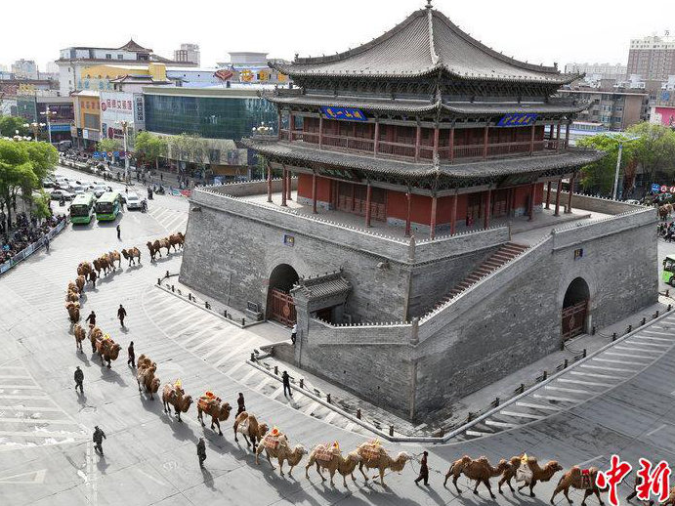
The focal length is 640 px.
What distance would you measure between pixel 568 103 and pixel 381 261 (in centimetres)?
1793

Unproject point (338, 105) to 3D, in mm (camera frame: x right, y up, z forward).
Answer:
(60, 8303, 35944)

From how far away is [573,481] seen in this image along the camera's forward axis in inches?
810

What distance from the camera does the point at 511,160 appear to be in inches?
1438

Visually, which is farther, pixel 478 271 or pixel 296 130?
pixel 296 130

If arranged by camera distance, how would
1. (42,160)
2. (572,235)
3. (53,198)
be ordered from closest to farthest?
(572,235), (42,160), (53,198)

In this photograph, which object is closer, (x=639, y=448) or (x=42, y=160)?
(x=639, y=448)

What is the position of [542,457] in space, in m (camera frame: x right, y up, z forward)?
(7.71, -7.69, 23.92)

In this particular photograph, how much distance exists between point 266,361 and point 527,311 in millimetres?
13209

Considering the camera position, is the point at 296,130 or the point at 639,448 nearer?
the point at 639,448

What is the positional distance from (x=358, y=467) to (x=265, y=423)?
172 inches

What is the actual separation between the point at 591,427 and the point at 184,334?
827 inches

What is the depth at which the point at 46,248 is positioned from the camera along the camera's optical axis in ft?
172

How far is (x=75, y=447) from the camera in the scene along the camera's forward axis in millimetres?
24035

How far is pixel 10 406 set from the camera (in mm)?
26976

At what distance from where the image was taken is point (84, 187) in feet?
251

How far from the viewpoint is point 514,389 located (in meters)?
29.4

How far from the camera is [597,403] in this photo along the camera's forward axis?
92.9 ft

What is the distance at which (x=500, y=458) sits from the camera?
2379 cm

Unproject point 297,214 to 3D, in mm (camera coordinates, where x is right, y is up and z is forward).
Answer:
(-2262, 2187, 36336)

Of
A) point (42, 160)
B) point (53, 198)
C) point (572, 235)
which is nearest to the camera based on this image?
point (572, 235)

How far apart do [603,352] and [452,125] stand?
14.5 m

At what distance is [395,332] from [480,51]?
20975 mm
